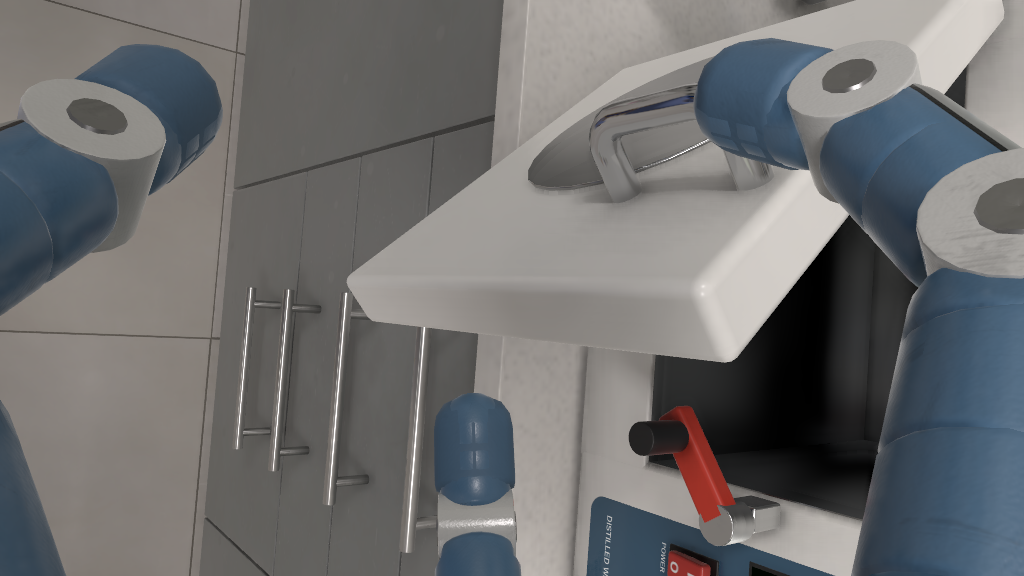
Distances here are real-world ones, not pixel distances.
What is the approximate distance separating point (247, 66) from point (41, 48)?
0.994 ft

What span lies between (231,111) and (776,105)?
51.33 inches

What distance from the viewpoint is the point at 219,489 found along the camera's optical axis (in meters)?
1.05

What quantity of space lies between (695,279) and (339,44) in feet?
2.46

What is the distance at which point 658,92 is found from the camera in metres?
0.23

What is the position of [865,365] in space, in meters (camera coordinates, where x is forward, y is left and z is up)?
(0.662, -0.323, -0.071)

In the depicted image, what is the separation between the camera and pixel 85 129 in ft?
0.29

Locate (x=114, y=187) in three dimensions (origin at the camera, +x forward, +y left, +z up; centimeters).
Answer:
(8.9, 4.9, 1.2)

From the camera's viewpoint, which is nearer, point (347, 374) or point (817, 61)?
point (817, 61)

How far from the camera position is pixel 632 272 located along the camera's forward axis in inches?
8.53

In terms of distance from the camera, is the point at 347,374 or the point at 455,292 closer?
the point at 455,292

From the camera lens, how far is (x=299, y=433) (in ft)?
2.77

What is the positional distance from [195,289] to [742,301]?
1.19 m

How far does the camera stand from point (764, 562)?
404mm

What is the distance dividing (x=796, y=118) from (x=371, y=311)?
28.6 centimetres

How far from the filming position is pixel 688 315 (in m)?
0.20

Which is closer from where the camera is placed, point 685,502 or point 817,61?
point 817,61

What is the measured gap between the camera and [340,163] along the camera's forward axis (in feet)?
2.68

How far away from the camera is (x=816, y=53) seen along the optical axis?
0.340 ft

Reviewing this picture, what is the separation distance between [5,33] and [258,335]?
0.60 metres

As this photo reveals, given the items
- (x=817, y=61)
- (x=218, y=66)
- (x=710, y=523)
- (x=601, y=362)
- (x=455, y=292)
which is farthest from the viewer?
(x=218, y=66)

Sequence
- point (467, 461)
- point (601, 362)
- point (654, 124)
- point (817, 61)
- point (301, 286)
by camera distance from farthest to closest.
1. point (301, 286)
2. point (601, 362)
3. point (654, 124)
4. point (467, 461)
5. point (817, 61)

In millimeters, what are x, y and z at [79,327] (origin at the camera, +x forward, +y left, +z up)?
(1126, 672, -61)
